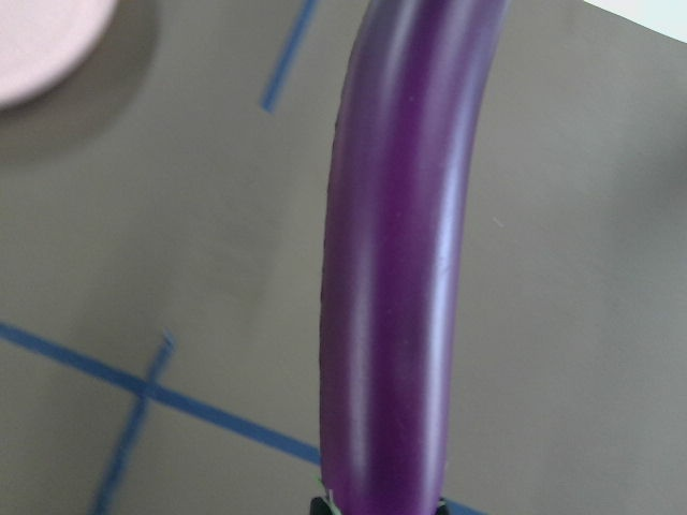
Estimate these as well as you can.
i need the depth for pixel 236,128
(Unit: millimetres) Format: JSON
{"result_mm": 339}
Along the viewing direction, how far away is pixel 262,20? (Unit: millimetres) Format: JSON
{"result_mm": 352}
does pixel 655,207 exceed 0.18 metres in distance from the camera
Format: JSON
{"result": true}
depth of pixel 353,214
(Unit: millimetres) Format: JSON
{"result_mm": 101}
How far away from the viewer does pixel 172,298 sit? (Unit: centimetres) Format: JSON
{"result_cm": 32.7}
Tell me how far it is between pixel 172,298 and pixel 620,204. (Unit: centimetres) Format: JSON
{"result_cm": 29.8}
